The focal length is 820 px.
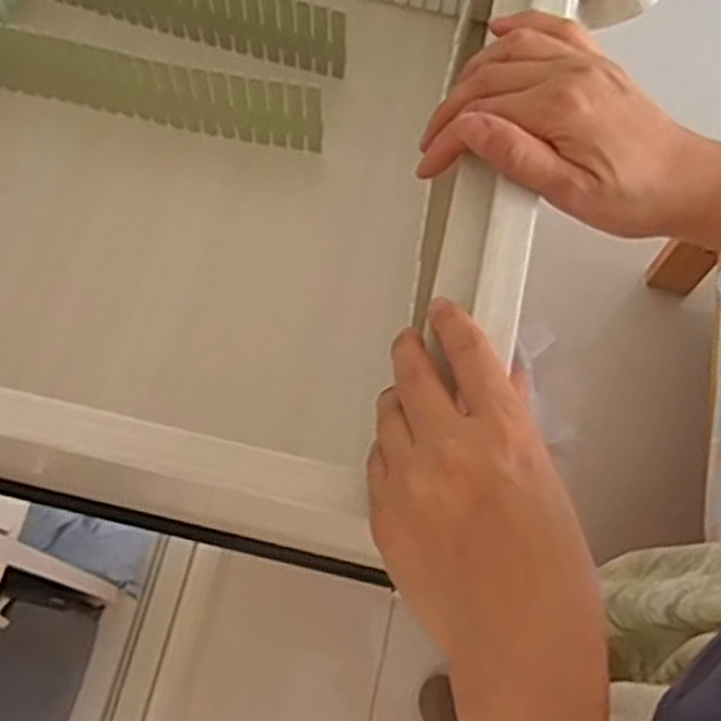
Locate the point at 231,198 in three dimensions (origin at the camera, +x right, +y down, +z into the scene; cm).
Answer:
(-8.8, -11.1, 56.4)

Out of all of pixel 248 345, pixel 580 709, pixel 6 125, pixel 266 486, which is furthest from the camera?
pixel 6 125

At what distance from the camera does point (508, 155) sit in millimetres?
358

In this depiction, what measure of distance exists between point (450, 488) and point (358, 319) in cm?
24.0

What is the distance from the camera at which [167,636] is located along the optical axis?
1092mm

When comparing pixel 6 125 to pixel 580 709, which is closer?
pixel 580 709

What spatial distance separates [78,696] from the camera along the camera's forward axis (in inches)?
39.60

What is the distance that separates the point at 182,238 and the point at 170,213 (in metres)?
0.02

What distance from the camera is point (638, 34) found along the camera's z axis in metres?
1.99

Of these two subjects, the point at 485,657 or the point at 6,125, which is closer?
the point at 485,657

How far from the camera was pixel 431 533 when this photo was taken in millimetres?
292

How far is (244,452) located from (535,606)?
128 mm

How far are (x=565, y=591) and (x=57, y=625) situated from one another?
2.742 feet

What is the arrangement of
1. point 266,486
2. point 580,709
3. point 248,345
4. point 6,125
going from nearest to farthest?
point 580,709
point 266,486
point 248,345
point 6,125

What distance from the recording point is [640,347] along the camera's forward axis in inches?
64.81

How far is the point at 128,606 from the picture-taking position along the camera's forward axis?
1060 mm

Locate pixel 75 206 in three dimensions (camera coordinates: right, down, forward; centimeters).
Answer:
(-19.3, -10.5, 55.8)

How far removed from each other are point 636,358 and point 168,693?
107.3cm

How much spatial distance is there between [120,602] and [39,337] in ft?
2.07

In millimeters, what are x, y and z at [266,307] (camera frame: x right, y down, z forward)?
(-60, -35, 530)

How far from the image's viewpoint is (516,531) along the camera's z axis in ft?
0.95

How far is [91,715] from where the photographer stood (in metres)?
1.02
